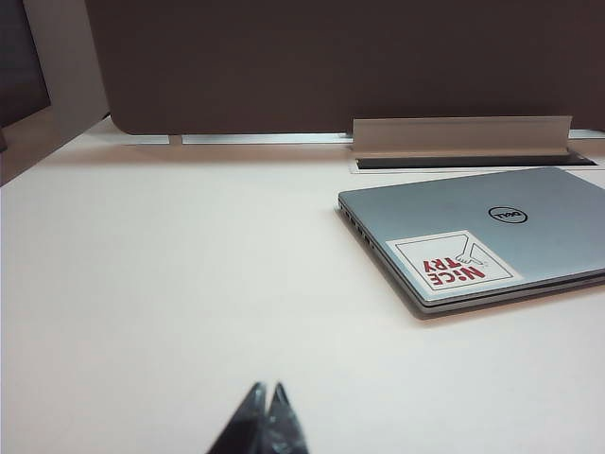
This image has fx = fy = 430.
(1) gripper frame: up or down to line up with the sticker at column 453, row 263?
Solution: down
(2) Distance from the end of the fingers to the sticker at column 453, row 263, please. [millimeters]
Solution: around 341mm
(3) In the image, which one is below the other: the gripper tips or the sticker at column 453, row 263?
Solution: the gripper tips
